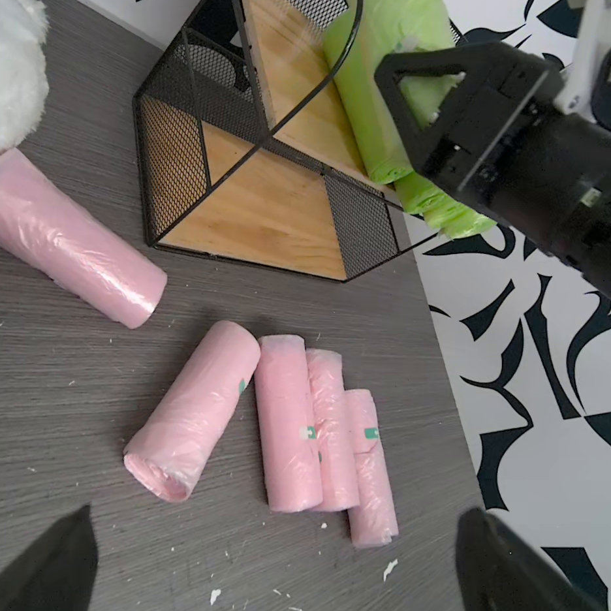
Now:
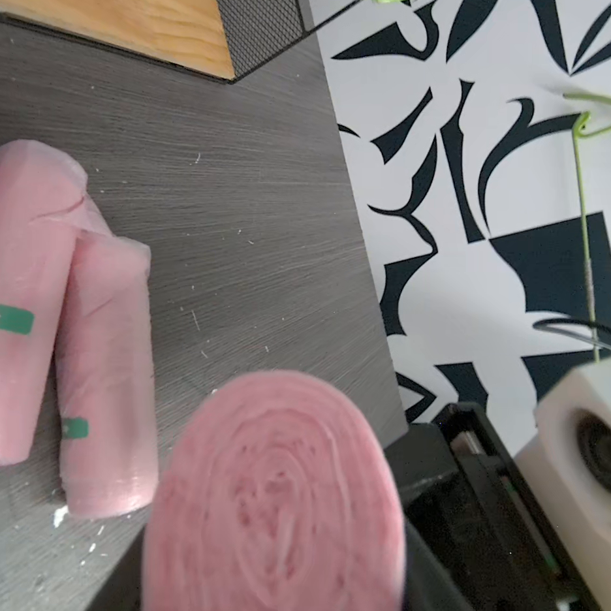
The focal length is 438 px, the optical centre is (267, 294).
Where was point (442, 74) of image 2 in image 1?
[522, 269]
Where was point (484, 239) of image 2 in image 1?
[579, 416]
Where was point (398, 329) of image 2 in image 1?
[498, 502]
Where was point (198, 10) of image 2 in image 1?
[323, 237]
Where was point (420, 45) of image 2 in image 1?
[499, 246]
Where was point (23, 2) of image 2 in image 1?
[226, 248]
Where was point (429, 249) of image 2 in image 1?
[524, 422]
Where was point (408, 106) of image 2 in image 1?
[493, 293]
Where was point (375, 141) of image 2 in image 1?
[464, 321]
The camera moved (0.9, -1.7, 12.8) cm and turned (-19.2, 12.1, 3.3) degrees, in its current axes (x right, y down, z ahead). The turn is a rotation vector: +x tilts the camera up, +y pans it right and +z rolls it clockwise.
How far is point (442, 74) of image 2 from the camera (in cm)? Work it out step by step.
Match in image 1: (522, 269)
Lens distortion: small, but non-square pixels can throw off triangulation
Estimated depth ≈ 63.6 cm
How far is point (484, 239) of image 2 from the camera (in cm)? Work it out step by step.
Match in image 1: (579, 416)
Lens distortion: small, but non-square pixels can throw off triangulation
Estimated depth ≈ 63.9 cm
